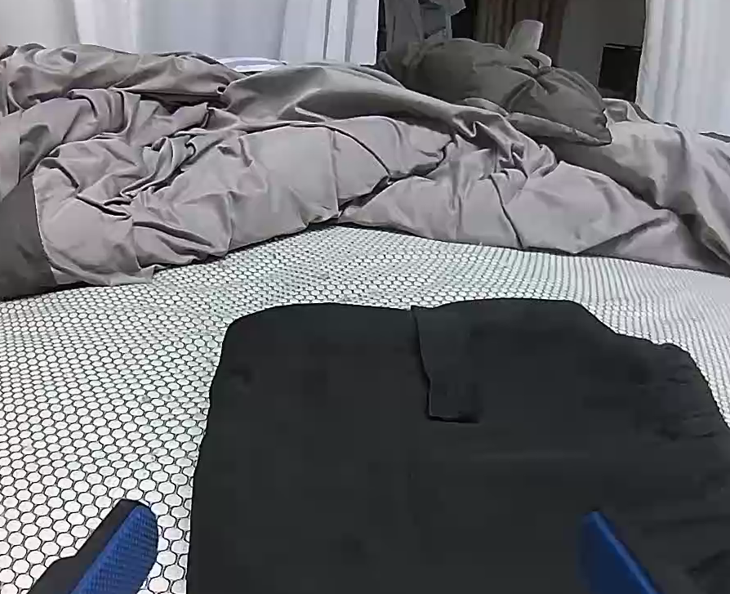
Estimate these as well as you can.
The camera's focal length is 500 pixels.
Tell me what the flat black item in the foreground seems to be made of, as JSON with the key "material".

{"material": "fabric"}

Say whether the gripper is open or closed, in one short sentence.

The gripper is open.

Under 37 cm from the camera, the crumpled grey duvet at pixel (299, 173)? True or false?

False

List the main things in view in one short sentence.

There is a folded black cloth item, a patterned white bed surface, a crumpled grey duvet, a dark grey pillow, white curtains and two blue-and-black gripper fingers.

